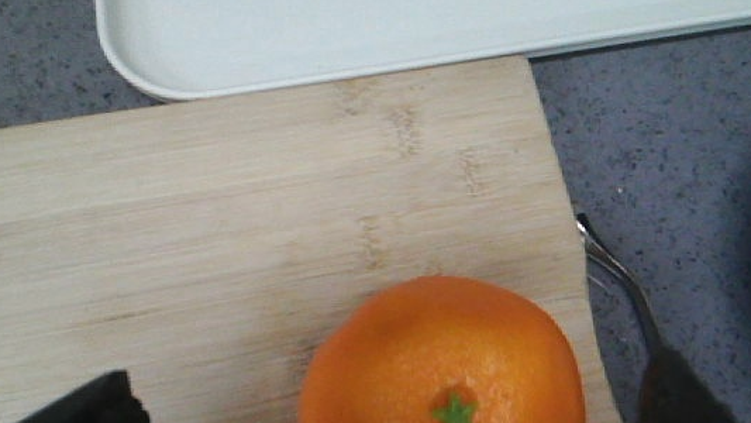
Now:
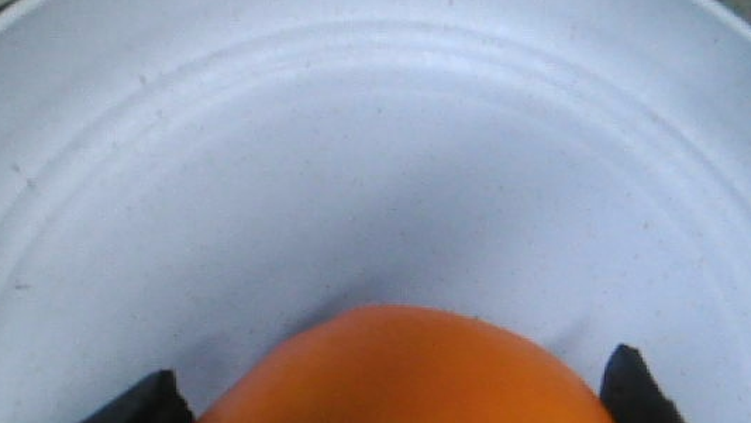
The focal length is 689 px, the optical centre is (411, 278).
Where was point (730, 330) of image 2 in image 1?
out of view
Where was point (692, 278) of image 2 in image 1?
out of view
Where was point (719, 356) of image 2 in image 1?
out of view
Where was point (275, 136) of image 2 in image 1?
out of view
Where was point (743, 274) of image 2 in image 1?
out of view
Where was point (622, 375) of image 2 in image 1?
on the gripper
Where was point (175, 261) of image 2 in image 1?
out of view
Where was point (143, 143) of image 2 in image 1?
out of view
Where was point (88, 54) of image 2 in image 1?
out of view
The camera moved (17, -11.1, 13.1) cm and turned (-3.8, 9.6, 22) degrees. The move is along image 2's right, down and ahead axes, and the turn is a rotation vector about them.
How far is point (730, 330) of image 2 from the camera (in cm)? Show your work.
In image 1: out of view, so can't triangulate
Depth by eye ≈ 16.7 cm
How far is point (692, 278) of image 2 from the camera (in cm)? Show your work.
In image 1: out of view, so can't triangulate
Depth by eye ≈ 16.9 cm
